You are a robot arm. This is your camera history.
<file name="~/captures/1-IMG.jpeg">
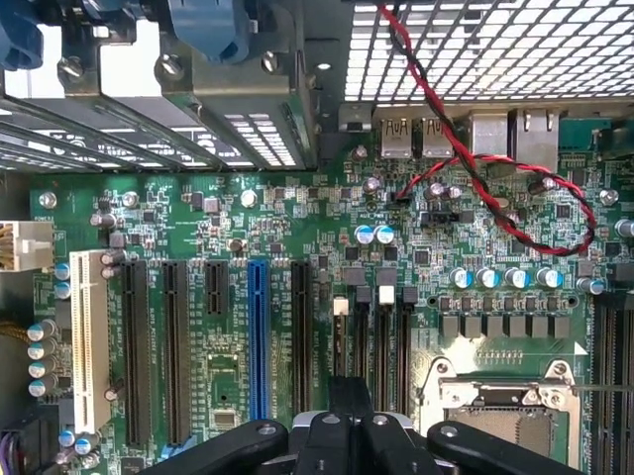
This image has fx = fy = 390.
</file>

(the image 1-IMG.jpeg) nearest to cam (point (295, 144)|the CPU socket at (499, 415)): point (295, 144)
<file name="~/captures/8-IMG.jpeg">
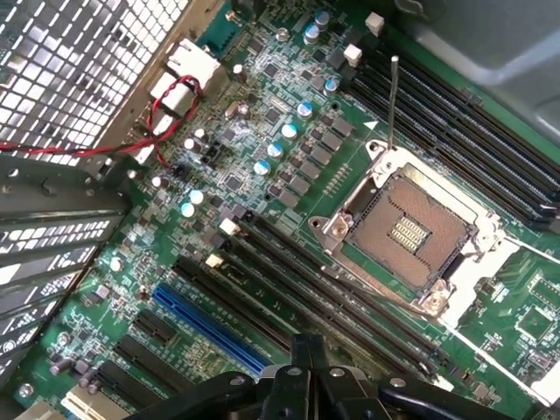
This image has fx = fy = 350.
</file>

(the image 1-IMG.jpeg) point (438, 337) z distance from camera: 0.19 meters
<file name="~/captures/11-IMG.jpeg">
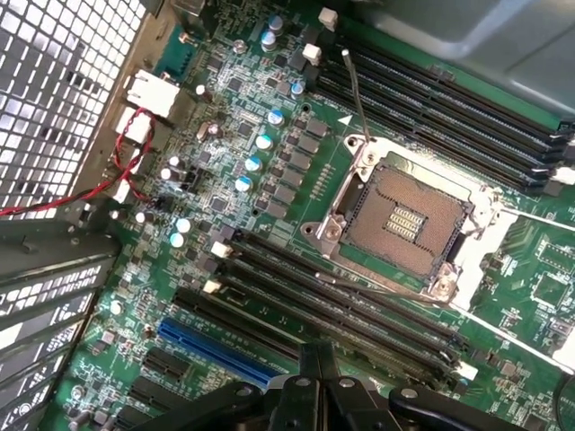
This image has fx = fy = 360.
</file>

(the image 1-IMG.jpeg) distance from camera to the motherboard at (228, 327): 0.19 meters
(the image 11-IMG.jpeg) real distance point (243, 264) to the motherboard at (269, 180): 0.05 meters
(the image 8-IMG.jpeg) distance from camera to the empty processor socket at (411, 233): 0.20 meters
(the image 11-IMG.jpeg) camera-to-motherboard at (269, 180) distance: 0.21 meters
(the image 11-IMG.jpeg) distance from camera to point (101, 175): 0.19 meters
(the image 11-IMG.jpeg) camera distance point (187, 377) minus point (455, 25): 0.04 meters
